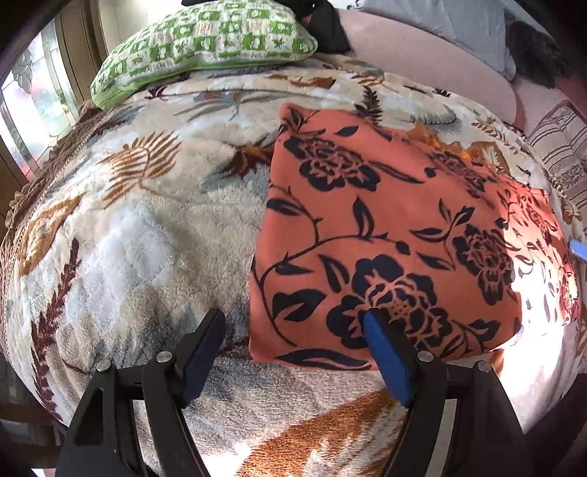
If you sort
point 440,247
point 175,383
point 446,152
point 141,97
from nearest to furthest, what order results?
point 175,383
point 440,247
point 446,152
point 141,97

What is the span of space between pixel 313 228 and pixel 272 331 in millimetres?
65

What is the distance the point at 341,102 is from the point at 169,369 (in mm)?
378

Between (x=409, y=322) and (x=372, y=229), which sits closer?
(x=409, y=322)

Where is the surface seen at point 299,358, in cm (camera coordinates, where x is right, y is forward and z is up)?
(0.4, 10.5, -5.4)

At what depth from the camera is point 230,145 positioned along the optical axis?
0.676 ft

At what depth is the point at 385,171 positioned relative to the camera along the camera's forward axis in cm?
17.0

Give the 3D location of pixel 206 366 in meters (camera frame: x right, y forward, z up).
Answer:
(-0.037, 0.084, -0.050)

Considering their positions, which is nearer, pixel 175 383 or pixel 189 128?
pixel 175 383

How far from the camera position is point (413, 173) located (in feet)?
0.558

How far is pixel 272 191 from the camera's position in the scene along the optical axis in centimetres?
14.7

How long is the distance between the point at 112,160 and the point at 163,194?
0.167 m

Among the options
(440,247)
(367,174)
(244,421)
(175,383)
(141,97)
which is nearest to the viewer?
(175,383)

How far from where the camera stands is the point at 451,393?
2.16 inches

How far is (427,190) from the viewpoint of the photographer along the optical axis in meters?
0.162

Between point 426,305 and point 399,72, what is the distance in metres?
0.590

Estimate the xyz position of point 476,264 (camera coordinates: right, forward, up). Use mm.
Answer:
(138, 128, -9)

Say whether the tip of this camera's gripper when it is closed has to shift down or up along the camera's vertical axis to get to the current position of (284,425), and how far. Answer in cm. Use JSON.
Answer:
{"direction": "down", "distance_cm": 6.5}

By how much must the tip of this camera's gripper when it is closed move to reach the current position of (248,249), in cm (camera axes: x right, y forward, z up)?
(-3.0, 2.2, 3.7)

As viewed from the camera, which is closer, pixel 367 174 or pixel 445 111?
pixel 367 174

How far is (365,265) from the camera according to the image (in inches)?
5.05

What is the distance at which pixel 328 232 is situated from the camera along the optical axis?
0.136 metres

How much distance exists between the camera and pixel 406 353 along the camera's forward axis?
74 mm

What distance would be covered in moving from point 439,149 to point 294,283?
0.838 ft

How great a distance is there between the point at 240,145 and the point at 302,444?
25.3 centimetres

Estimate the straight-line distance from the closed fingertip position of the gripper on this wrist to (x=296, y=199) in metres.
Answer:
0.072

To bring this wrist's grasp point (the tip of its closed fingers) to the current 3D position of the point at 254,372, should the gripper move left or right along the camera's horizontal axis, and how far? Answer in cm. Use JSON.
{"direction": "left", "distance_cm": 2.2}
